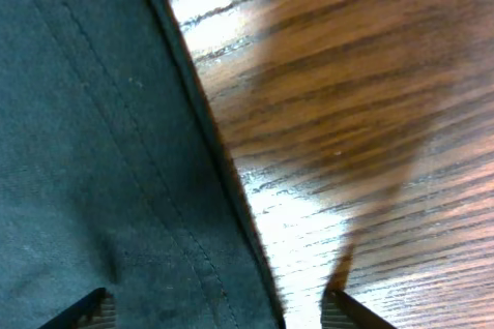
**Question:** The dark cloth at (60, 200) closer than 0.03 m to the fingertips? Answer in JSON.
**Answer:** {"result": false}

